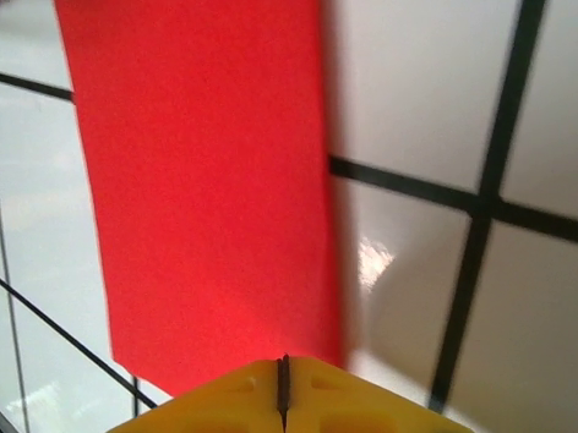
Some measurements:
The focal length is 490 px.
Query: What's the distance to the surface at (386, 253) from the camera position?
Result: 10 cm
Query: What's the distance to the surface at (423, 22) from the camera position?
Result: 8 cm
Query: What's the distance to the surface at (87, 259) from the camera position?
Result: 17 cm
Query: What's the distance to the surface at (65, 425) from the camera position?
Result: 22 cm
